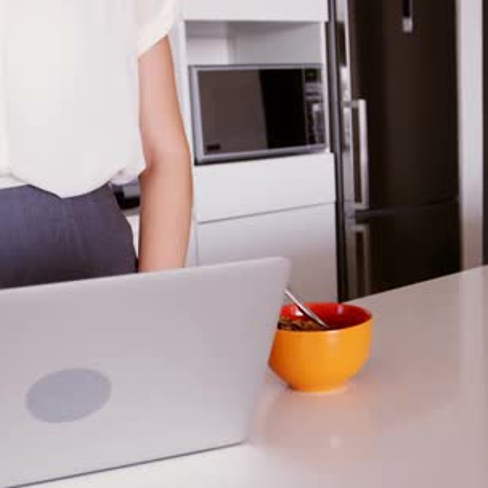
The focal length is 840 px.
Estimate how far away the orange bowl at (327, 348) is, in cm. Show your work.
Edges: (271, 346), (371, 346)
Real size ≈ 9.9 cm
Size in pixels = 371 - 271 = 100 px
Distance = focal length * real size / size in pixels = 840 * 9.9 / 100 = 83.2 cm
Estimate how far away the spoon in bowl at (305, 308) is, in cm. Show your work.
Edges: (284, 289), (327, 329)
Real size ≈ 6.3 cm
Size in pixels = sqrt((327 - 284)^2 + (329 - 289)^2) = 59 px
Distance = focal length * real size / size in pixels = 840 * 6.3 / 59 = 89.7 cm
